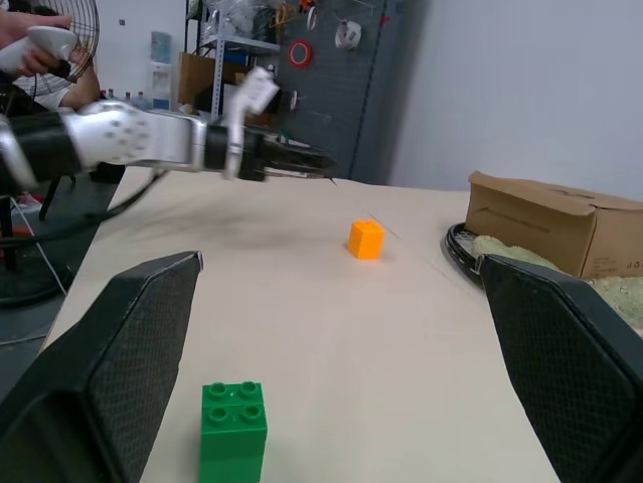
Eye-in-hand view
the spot at (499,200) distance from viewpoint (inches): 21.2
the spot at (106,233)/the spot at (550,375) farther from lens: spot at (106,233)
camera range to the spot at (595,331) (inches): 2.5
